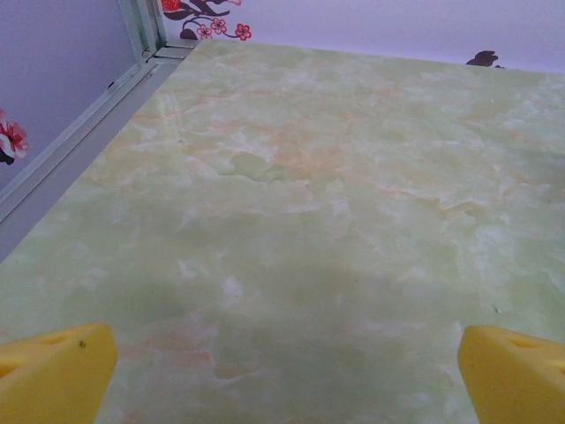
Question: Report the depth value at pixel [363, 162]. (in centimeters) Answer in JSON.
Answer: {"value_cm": 25.6}

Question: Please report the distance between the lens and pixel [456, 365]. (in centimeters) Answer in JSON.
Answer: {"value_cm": 15.9}

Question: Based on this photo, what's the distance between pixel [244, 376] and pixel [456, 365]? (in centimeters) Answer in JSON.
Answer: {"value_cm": 9.8}

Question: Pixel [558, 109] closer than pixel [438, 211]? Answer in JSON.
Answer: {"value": false}

